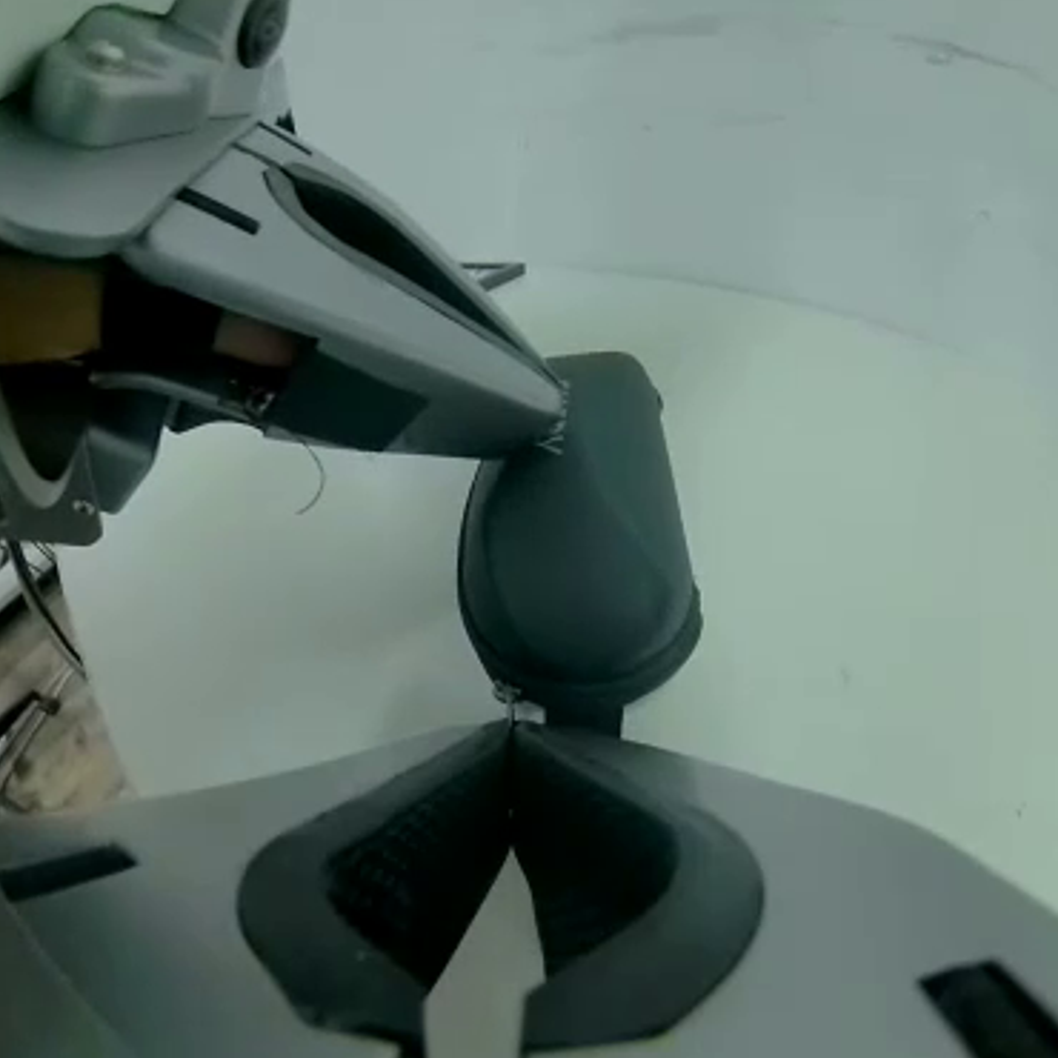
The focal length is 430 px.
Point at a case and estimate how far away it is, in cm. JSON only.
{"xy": [579, 553], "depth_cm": 10.7}
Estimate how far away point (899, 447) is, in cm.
20.4
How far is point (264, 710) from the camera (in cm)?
13.5
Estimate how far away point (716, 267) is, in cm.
40.9
